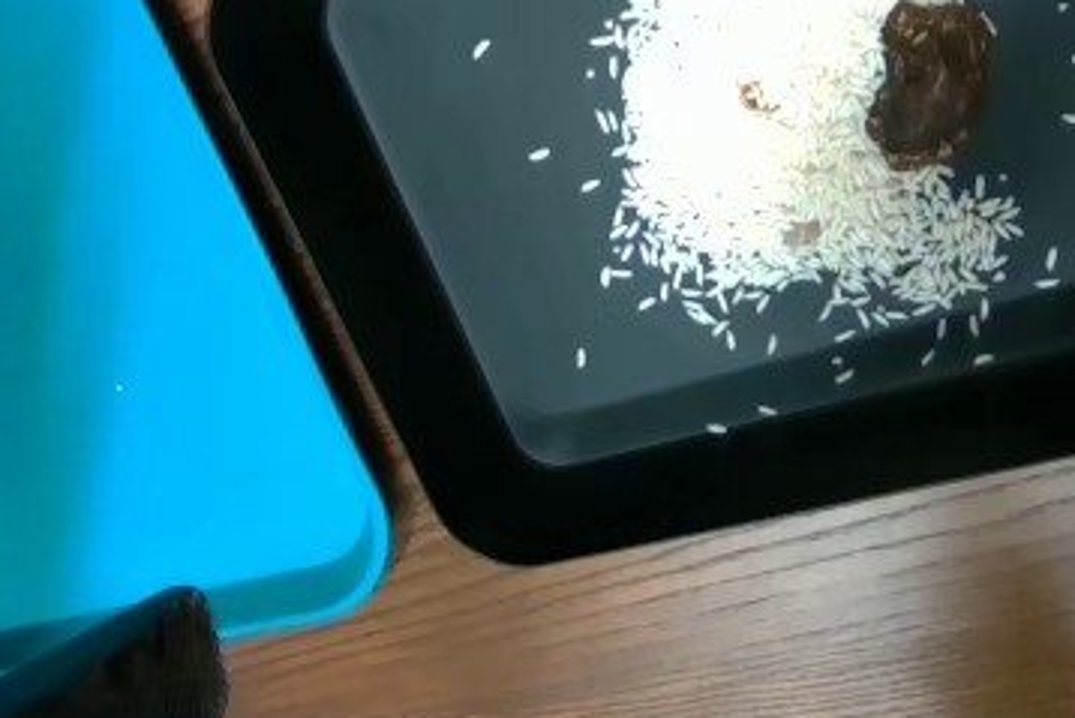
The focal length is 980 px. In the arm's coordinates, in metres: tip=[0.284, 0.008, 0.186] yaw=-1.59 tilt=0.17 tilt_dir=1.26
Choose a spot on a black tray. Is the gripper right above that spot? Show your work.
Black tray: at (626, 482)
Going straight down, the gripper lands at: (800, 164)
Error right in the picture ≈ -0.051 m
Error up in the picture ≈ -0.107 m
Picture right, in the arm's axes = (cos(yaw), sin(yaw)) = (cos(-1.59), sin(-1.59)) = (-0.019, -1.000)
Picture up, in the arm's axes = (-sin(yaw), cos(yaw)) = (1.000, -0.019)
Move = error right * picture right + error up * picture up = -0.051 * (-0.019, -1.000) + (-0.107) * (1.000, -0.019) = (-0.106, 0.053) m
New position = tip + move = (0.284, 0.008) + (-0.106, 0.053) = (0.178, 0.061) m
Distance to move = sqrt((-0.106)^2 + 0.053^2) = 0.119 m
Lined up (within 0.02 m)? 0.119 >= 0.02, so no
